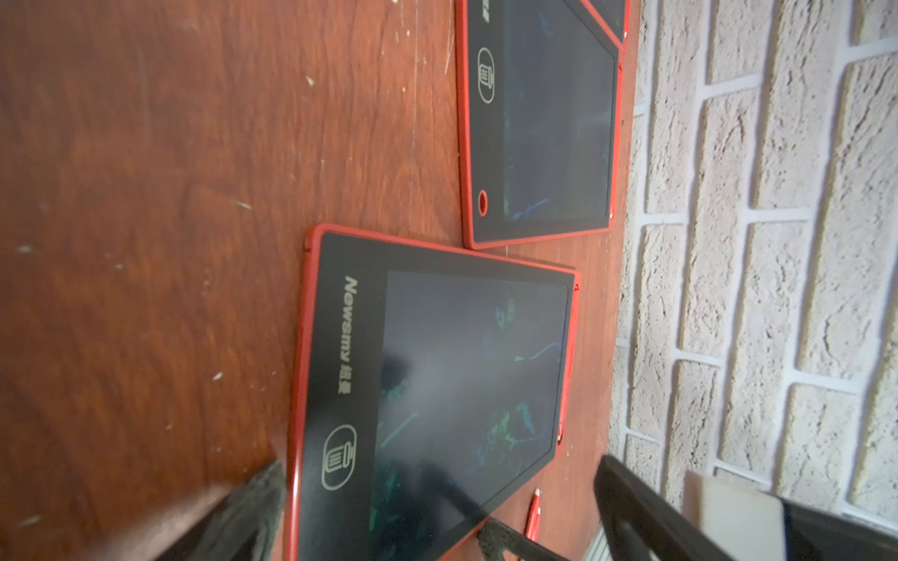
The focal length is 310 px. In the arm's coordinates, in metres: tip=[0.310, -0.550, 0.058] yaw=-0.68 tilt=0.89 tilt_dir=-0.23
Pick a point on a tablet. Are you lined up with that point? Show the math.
Tablet: pixel (435, 351)
Where the gripper would land if it went straight down: (373, 422)
Offset right in the image ≈ 0.033 m
Offset up in the image ≈ 0.019 m
Image right, in the arm's axes = (cos(yaw), sin(yaw)) = (cos(-0.68), sin(-0.68)) = (0.778, -0.629)
Image up, in the arm's axes = (-sin(yaw), cos(yaw)) = (0.629, 0.778)
Move = offset right × image right + offset up × image up = 0.033 × (0.778, -0.629) + 0.019 × (0.629, 0.778) = (0.038, -0.006) m
Goal = tip + move = (0.310, -0.550) + (0.038, -0.006) = (0.348, -0.556) m
Length of the move = √(0.038² + (-0.006)²) = 0.038 m
Lined up (within 0.02 m)? 0.038 ≥ 0.02, so no
